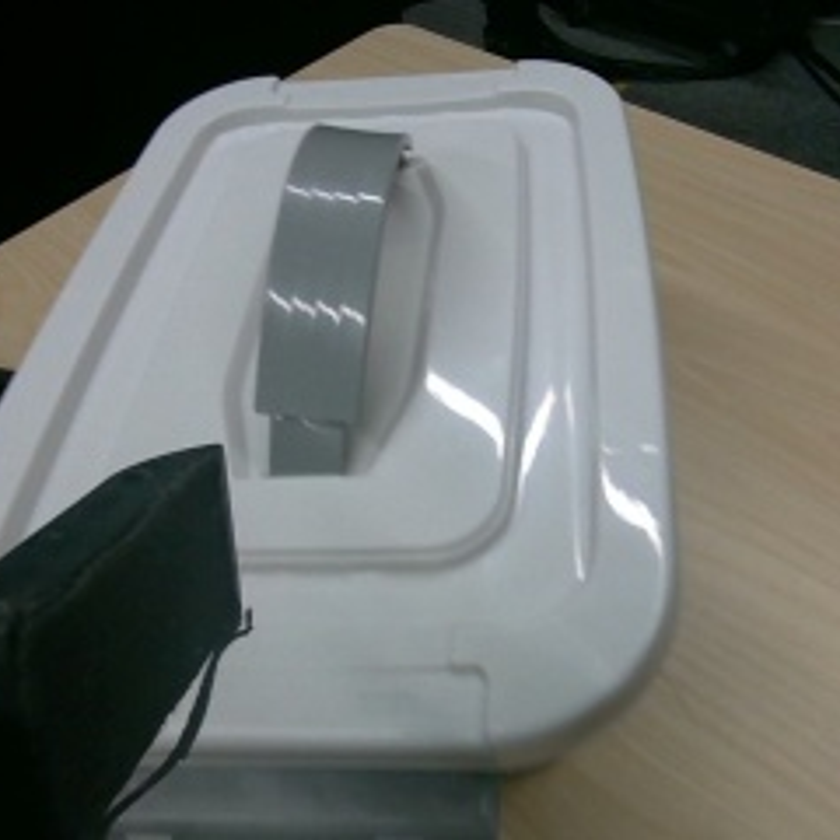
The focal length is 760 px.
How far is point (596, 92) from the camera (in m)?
0.268
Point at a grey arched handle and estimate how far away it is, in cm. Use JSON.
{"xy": [344, 169], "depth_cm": 21.0}
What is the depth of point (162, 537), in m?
0.072
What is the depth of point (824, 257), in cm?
40.4
